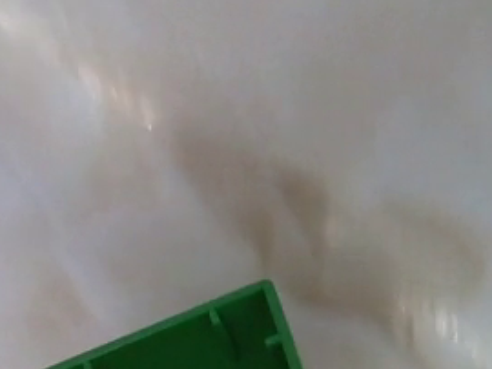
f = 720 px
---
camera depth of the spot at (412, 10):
0.125 m
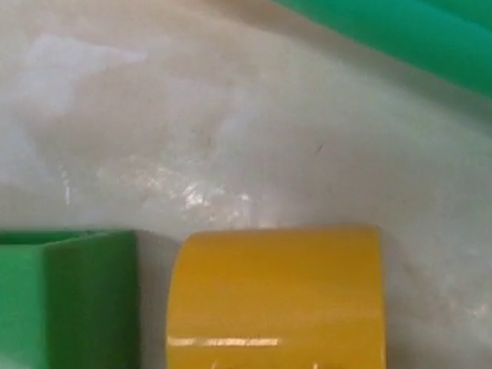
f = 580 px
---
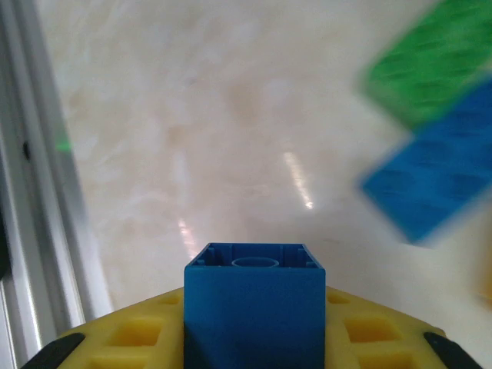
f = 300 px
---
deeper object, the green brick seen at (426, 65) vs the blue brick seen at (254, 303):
the green brick
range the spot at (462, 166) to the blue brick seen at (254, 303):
0.094 m
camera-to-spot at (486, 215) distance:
0.120 m
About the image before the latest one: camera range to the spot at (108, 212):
0.106 m
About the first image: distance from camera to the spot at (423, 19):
0.126 m
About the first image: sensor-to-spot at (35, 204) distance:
0.128 m
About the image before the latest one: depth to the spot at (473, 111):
0.095 m
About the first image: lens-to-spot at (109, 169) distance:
0.127 m
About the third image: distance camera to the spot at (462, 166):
0.107 m
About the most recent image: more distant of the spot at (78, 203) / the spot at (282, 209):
the spot at (78, 203)
